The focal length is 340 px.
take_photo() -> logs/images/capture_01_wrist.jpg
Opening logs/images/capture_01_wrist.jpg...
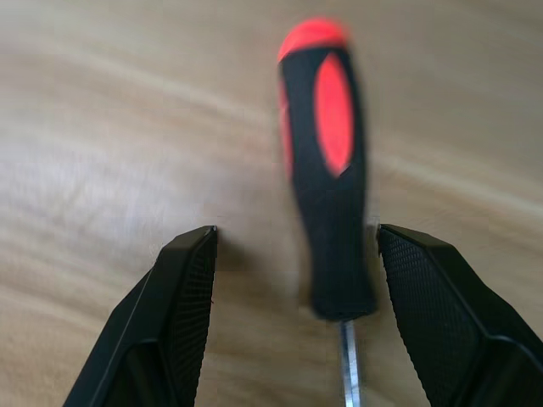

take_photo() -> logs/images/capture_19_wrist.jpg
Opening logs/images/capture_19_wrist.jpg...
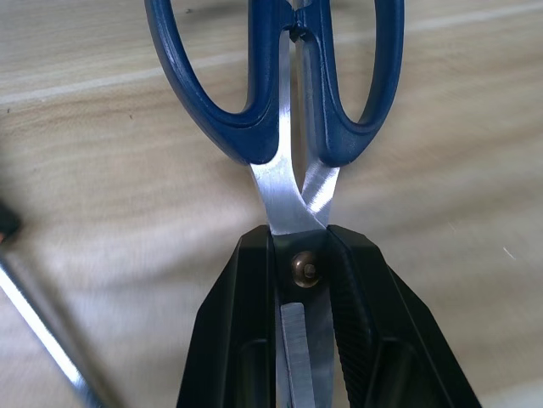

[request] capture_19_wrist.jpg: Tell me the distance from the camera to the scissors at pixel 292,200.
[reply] Depth: 9.1 cm.
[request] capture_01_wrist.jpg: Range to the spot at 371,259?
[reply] Depth: 11.0 cm.
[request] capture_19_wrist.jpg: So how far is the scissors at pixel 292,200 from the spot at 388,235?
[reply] 4.6 cm or so.
